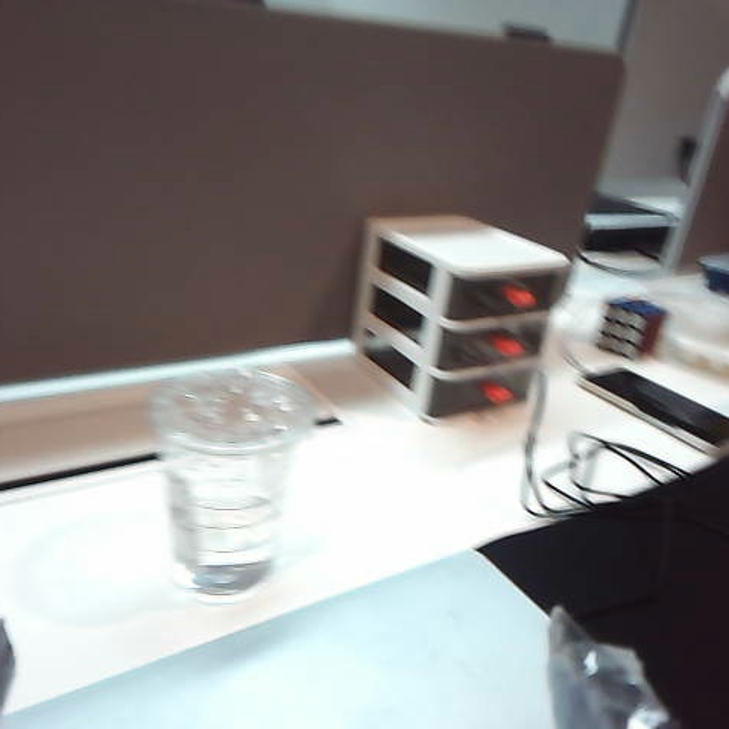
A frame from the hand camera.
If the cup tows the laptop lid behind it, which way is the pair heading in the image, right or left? Left
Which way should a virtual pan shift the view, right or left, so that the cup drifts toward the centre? Left
